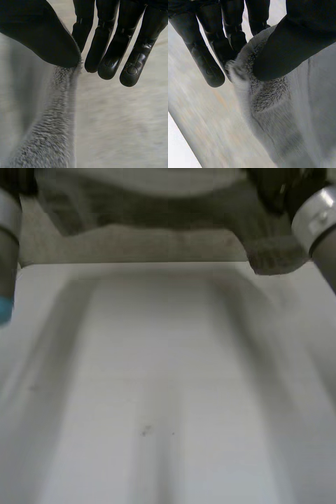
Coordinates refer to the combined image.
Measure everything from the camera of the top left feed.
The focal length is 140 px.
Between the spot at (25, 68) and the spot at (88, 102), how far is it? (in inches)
12.9 in
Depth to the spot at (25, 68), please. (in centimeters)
63.5 cm
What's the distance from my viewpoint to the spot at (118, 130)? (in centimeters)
53.0 cm
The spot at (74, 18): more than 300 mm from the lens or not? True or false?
true
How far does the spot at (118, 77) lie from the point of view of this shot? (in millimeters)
591 mm
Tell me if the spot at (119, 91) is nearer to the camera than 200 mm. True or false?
false
